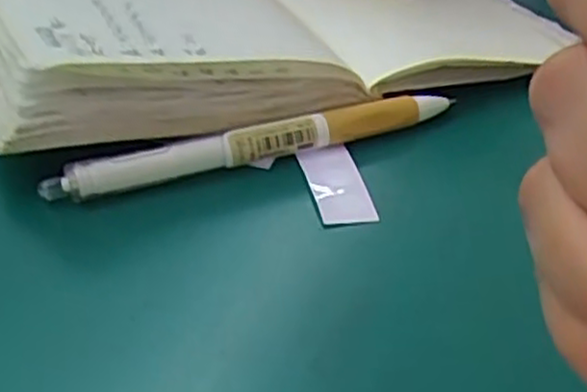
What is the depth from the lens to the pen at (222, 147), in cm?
25.6
